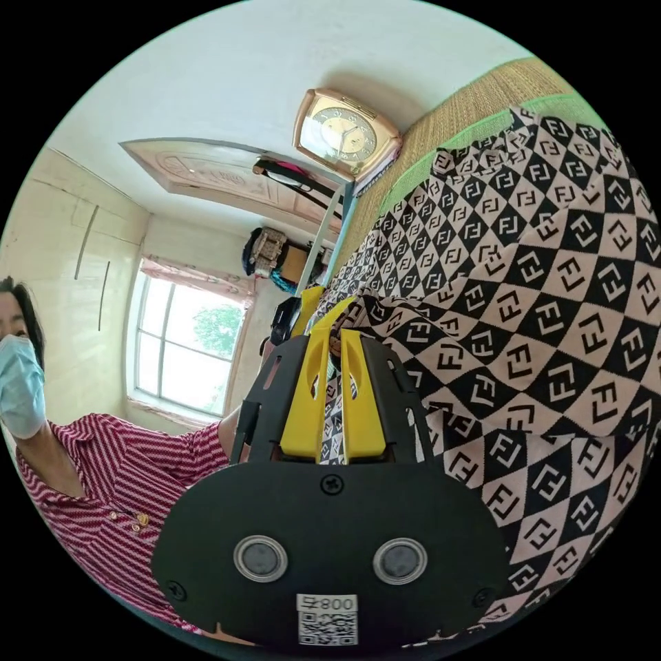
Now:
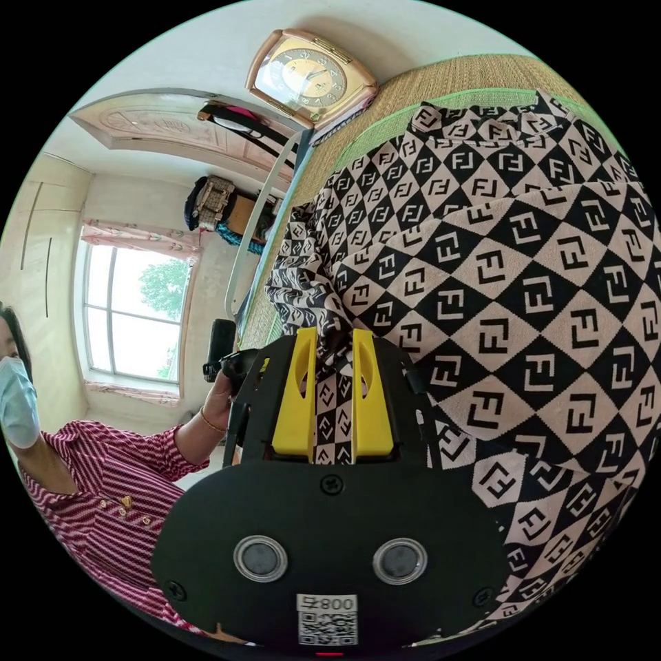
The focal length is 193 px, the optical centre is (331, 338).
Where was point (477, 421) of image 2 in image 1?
[517, 372]
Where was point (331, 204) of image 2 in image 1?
[380, 242]
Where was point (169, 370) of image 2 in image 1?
[214, 406]
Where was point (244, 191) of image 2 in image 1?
[296, 242]
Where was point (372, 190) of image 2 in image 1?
[412, 226]
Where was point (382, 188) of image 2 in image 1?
[419, 223]
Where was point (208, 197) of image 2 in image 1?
[263, 246]
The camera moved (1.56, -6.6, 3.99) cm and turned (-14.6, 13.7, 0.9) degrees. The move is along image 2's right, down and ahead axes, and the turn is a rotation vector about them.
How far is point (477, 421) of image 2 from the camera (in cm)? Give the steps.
Match in image 1: (517, 372)
Lens distortion: too large to triangulate
Estimated depth ≈ 10.6 cm
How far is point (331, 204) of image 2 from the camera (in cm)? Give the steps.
Match in image 1: (380, 242)
Lens distortion: too large to triangulate
Estimated depth ≈ 29.9 cm
